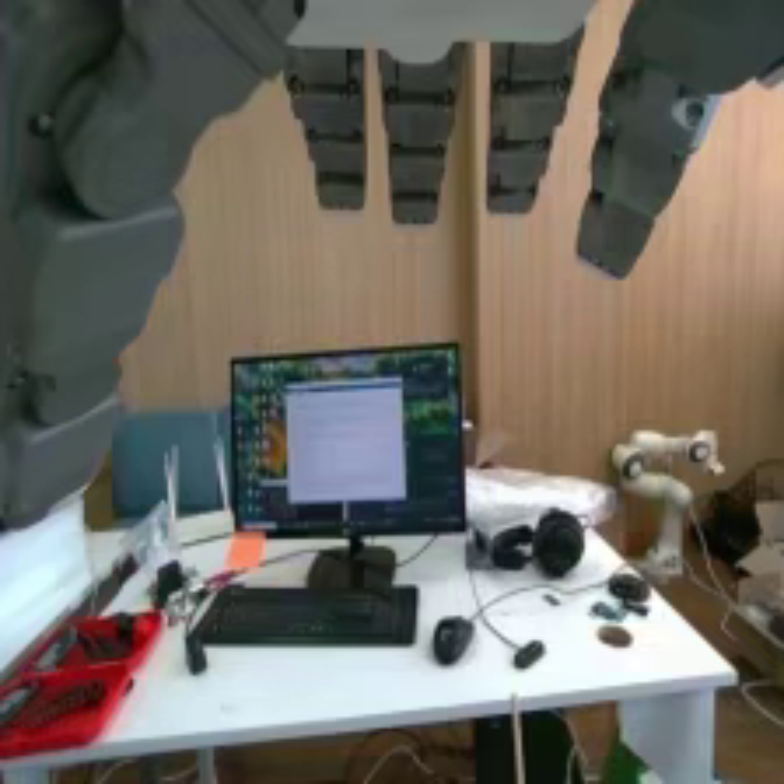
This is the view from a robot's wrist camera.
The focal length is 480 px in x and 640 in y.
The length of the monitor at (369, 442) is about 539 millimeters.
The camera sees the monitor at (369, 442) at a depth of 1114 millimeters.
